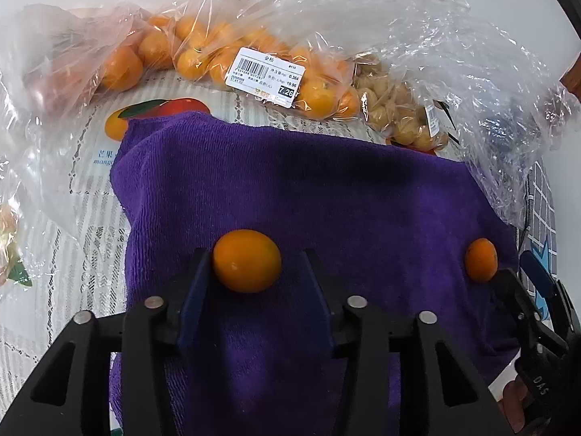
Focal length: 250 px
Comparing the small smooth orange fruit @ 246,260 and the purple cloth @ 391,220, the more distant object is the purple cloth.
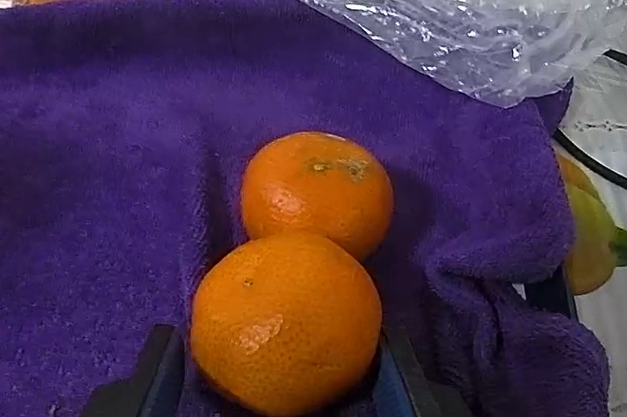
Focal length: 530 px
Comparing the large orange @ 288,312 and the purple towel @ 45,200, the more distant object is the purple towel.
